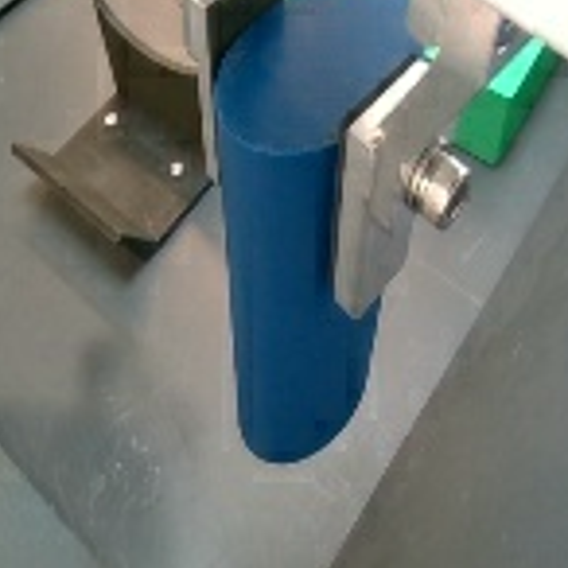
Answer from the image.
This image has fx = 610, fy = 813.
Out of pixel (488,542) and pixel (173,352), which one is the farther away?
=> pixel (173,352)
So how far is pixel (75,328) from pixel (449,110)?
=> About 358 millimeters apart.
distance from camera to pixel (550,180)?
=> Its depth is about 452 millimeters.
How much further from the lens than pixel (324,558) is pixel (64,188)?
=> Roughly 96 millimeters.
